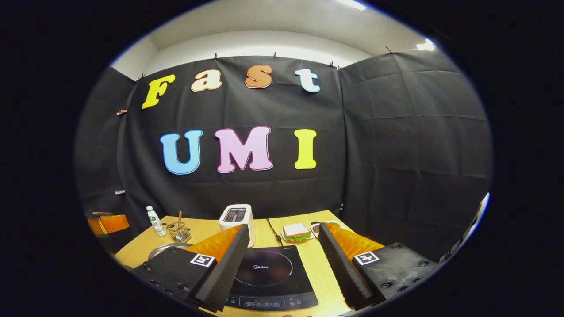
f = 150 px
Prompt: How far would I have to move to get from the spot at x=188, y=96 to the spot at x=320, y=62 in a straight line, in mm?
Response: 1310

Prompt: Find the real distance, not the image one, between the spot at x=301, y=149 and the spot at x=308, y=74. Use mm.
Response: 794

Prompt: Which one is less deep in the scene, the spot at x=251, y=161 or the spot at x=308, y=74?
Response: spot at x=251, y=161

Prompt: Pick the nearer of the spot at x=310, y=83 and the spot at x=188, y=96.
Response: spot at x=188, y=96

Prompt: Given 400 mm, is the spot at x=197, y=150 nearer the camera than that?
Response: no

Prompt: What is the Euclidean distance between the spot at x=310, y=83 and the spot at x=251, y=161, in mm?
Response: 894

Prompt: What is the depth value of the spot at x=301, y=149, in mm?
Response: 1011

